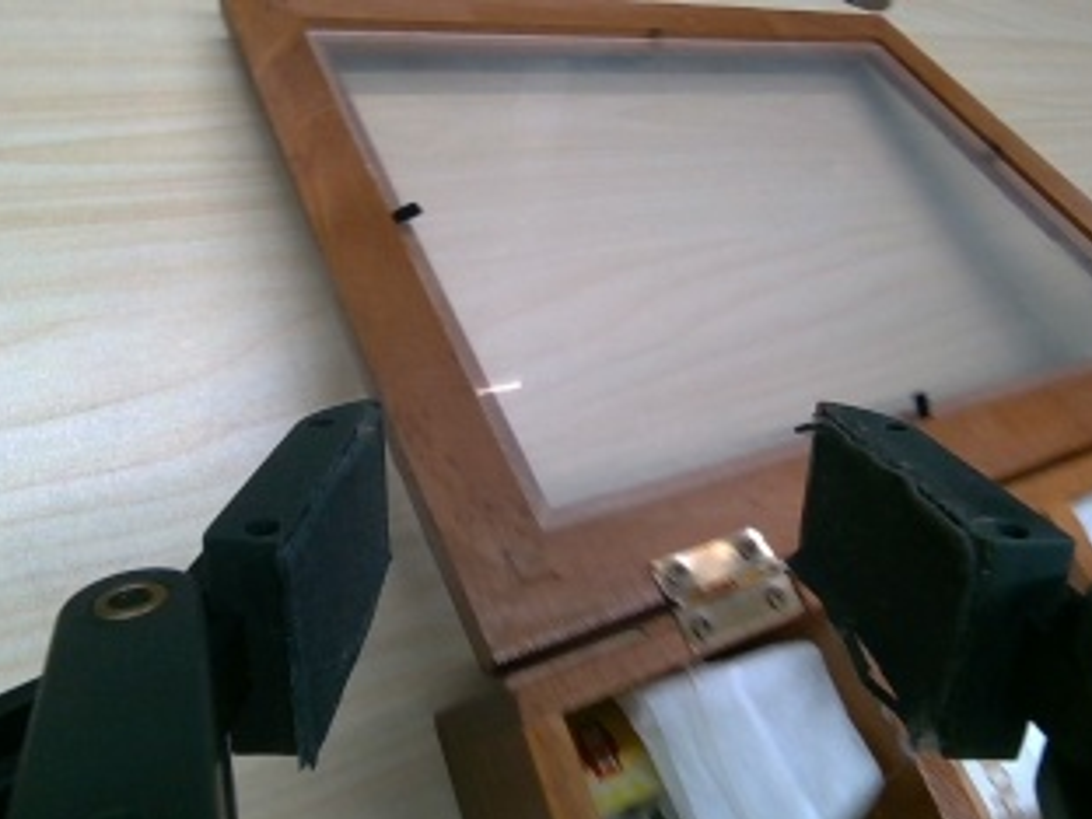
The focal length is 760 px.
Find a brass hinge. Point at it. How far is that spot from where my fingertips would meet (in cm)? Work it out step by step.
Where the fingertips would meet: pixel (600, 470), depth ≈ 11.4 cm
Brass hinge: pixel (722, 586), depth ≈ 12.9 cm
Ahead = object depth − fingertip depth = 12.9 − 11.4 = 1.5 cm
Right of the fingertips ≈ 2.2 cm
Down from the fingertips ≈ 2.1 cm
Total distance = √(ahead² + right² + down²) = √(1.5² + 2.2² + 2.1²) = 3.4 cm
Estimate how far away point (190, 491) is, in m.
0.156
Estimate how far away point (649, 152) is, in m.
0.249
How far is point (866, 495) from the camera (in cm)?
7.6
